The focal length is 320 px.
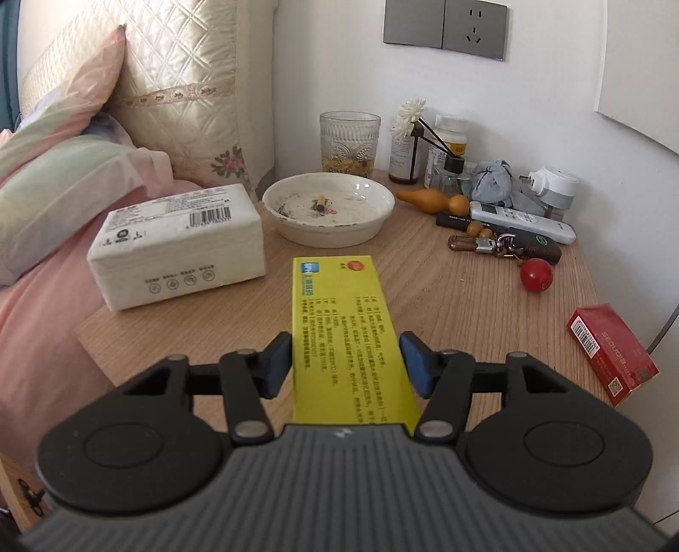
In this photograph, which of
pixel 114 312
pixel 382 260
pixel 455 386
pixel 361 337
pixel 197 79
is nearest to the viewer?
pixel 455 386

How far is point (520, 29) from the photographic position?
285mm

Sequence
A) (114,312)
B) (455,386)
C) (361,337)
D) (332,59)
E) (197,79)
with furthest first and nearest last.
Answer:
(332,59) > (197,79) > (114,312) > (361,337) > (455,386)

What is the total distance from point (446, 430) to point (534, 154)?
44.7 cm

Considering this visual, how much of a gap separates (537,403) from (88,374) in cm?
38.6

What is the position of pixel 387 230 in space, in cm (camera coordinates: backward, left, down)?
(-32.6, -4.4, -3.4)

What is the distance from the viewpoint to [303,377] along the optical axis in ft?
0.407

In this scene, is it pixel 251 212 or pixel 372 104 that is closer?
pixel 251 212

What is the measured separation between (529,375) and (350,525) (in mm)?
69

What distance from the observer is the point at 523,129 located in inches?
14.31

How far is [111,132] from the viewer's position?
0.436m

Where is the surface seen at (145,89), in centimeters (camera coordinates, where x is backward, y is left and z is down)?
(-41.9, 35.7, -31.0)

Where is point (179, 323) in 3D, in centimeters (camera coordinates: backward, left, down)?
(-20.5, 12.1, 4.4)

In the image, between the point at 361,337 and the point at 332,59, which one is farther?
the point at 332,59

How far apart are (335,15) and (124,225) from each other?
427mm

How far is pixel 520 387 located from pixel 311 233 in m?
0.230

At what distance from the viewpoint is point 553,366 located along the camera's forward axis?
18.2 centimetres

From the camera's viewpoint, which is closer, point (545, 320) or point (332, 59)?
point (545, 320)

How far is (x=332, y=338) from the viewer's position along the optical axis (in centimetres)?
14.1

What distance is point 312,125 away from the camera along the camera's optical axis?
49.9 centimetres

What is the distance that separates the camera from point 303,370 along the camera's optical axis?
12.7cm

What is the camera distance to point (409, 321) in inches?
8.70

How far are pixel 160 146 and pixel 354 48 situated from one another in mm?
368
